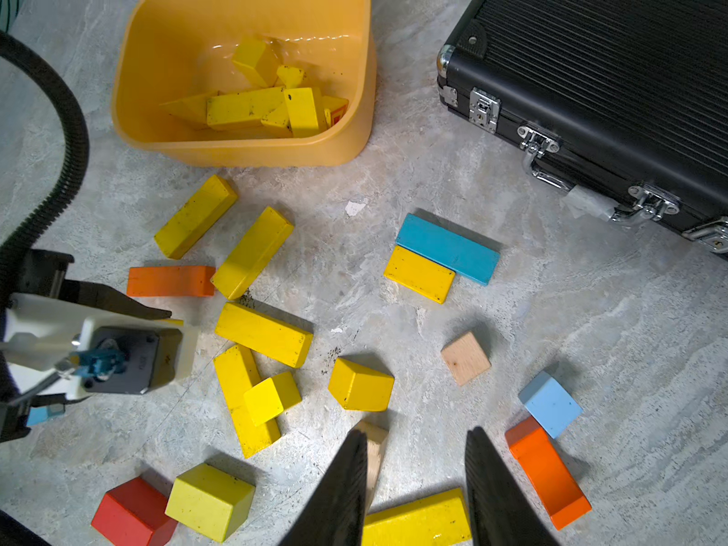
Poking the short yellow brick located at x=245, y=326 so it moves toward the image's vertical centre line: right or left side?
Left
To centre the short yellow brick located at x=245, y=326 in view, should the wrist camera pan left or right?
Left
The arm must reach the yellow bar located at x=415, y=271, starting from the yellow block located at x=263, y=240; which direction across the image is that, right or left?
Right
If the yellow block located at x=263, y=240 is handed over to where the yellow bar located at x=415, y=271 sits, which way does it travel in the image, right or left?
Right
